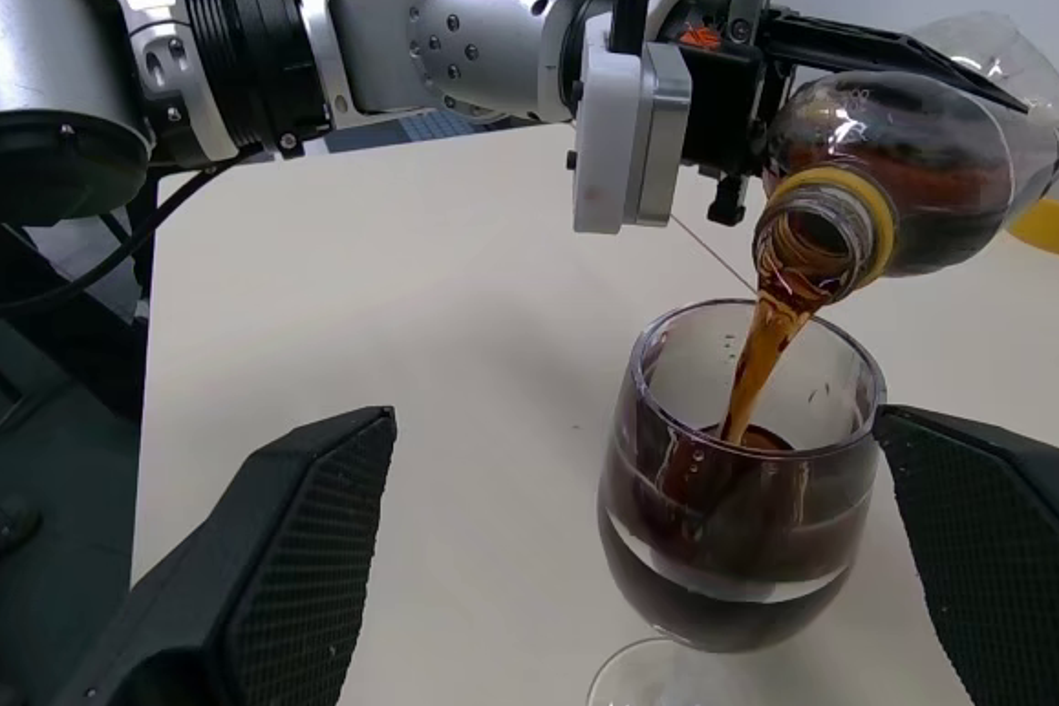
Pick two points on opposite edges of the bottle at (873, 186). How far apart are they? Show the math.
True size ≈ 5.1 cm
Edge pixels: (767, 149), (995, 230)
Size in the image = √((995 − 767)² + (230 − 149)²) = 242 px
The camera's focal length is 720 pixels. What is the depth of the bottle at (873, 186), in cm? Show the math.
Depth = focal length × true size / size in the image = 720 × 5.1 / 242 = 15.2 cm
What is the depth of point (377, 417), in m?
0.097
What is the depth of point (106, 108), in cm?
21.9
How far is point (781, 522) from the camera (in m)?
0.160
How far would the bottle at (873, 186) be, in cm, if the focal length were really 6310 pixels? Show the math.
Depth = focal length × true size / size in the image = 6310 × 5.1 / 242 = 133.0 cm
